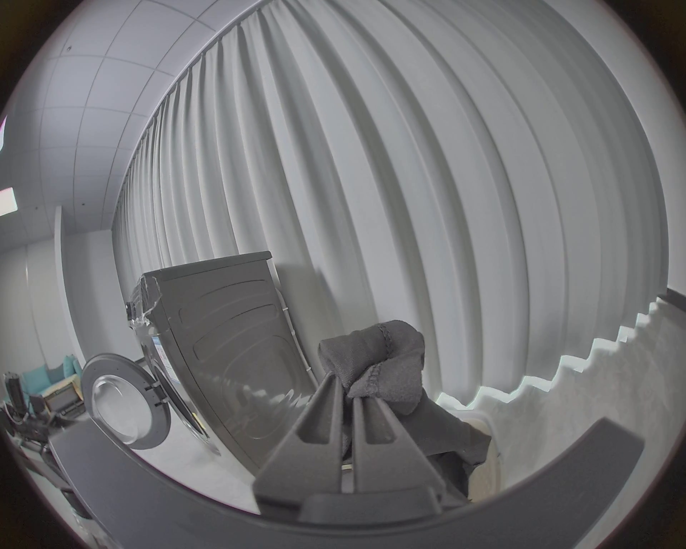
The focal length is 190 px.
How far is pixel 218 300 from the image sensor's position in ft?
1.371

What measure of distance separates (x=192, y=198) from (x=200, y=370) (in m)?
1.109

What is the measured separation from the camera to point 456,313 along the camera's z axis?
1.897 feet

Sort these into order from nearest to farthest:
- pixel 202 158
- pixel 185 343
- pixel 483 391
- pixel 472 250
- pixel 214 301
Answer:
pixel 185 343 < pixel 214 301 < pixel 472 250 < pixel 483 391 < pixel 202 158

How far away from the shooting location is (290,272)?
0.761 metres

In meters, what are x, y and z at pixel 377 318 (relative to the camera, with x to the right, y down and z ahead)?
(0.138, 0.184, 0.746)

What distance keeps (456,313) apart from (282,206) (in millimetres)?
790

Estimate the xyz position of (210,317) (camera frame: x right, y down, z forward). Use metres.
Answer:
(-0.325, 0.106, 0.386)

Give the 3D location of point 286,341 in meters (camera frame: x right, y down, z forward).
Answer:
(-0.198, 0.231, 0.601)

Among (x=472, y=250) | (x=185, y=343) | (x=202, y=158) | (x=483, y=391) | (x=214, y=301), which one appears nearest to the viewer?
(x=185, y=343)

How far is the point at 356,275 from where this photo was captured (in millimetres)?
713

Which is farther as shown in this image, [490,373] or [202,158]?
[202,158]

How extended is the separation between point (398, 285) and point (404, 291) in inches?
1.23

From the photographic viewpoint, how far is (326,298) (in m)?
0.803

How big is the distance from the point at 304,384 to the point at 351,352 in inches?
26.30

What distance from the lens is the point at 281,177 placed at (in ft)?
2.410

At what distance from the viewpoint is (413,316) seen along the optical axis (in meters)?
0.624

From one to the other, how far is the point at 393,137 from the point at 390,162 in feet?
0.292

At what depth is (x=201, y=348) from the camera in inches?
13.51

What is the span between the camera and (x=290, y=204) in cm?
75.4

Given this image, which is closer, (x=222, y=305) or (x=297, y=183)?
(x=222, y=305)

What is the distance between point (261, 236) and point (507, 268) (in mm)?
1001

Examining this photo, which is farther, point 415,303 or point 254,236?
point 254,236
